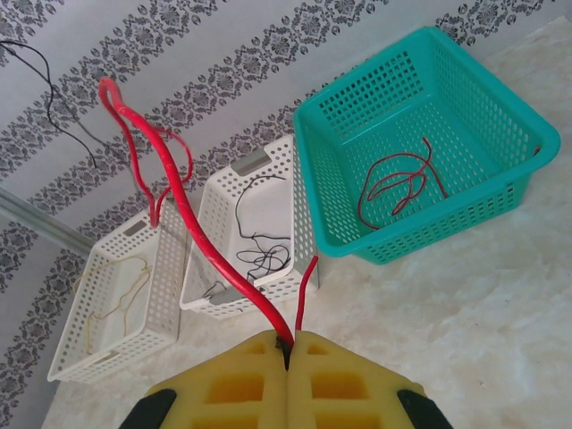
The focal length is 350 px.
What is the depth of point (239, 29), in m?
0.562
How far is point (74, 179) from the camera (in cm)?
80.5
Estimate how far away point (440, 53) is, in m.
0.518
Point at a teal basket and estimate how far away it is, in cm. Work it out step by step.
Pixel: (447, 227)
Endpoints: (305, 188), (518, 97)
Span in the image = sqrt((518 - 305)^2 + (188 - 97)^2) = 232 px
Physical span ≈ 26.5 cm
Depth = focal length * physical span / span in the image = 350 * 26.5 / 232 = 40.0 cm
